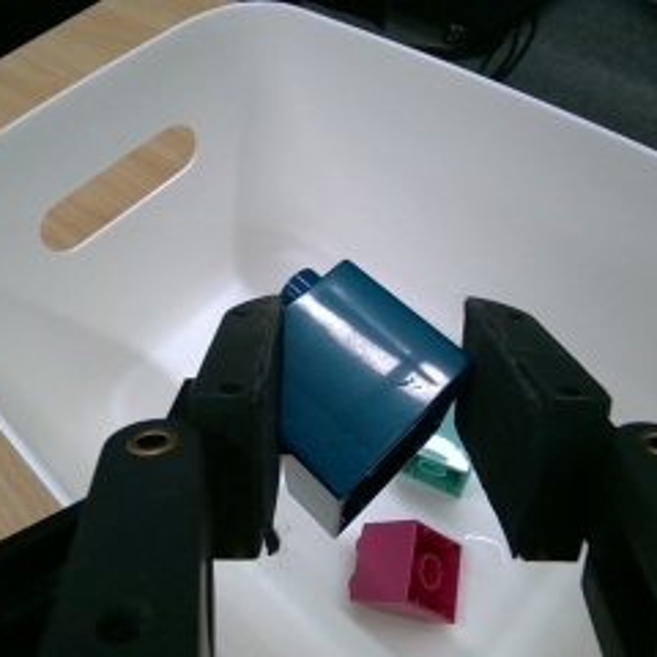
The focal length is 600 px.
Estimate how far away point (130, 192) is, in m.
0.405
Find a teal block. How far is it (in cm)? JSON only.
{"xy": [436, 466], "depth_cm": 25.9}
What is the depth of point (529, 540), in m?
0.079
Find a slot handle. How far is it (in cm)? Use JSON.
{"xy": [119, 187], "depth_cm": 40.9}
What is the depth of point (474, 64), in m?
1.496
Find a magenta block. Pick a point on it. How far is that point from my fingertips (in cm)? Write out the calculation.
Where the fingertips would meet: pixel (371, 362), depth ≈ 11.2 cm
Magenta block: pixel (409, 573), depth ≈ 22.3 cm
Forward = object depth - fingertip depth = 22.3 - 11.2 = 11.1 cm
Right of the fingertips ≈ 2.3 cm
Down from the fingertips ≈ 8.6 cm
Straight-line distance = sqrt(forward^2 + right^2 + down^2) = sqrt(11.1^2 + 2.3^2 + 8.6^2) = 14.2 cm
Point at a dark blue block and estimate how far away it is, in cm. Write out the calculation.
Pixel: (368, 384)
Edge pixels: (286, 450), (412, 309)
Apparent size = sqrt((412 - 286)^2 + (450 - 309)^2) = 189 px
Physical size ≈ 3.1 cm
Depth = focal length * physical size / apparent size = 600 * 3.1 / 189 = 9.8 cm
